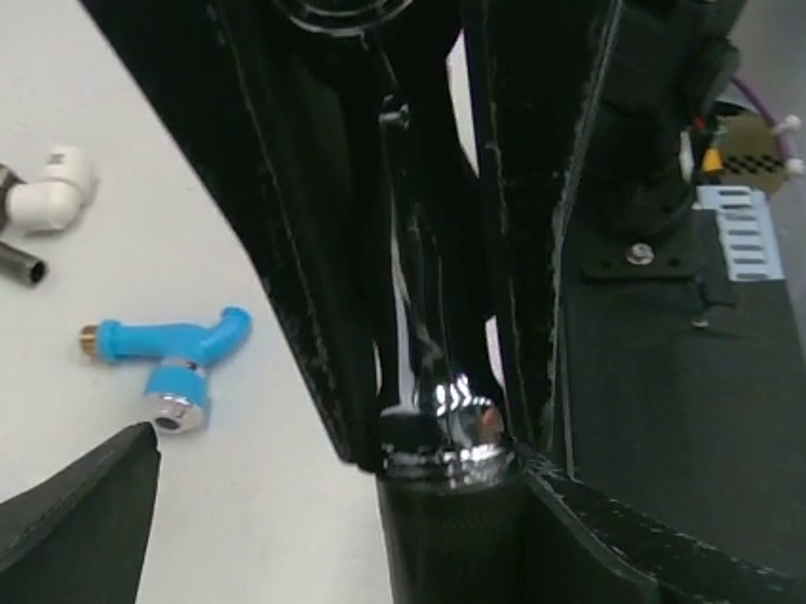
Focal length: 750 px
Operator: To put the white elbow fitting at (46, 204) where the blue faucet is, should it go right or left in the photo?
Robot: Right
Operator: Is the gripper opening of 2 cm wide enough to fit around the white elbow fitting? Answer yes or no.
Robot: No
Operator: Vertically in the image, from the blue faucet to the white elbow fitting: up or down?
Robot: Up
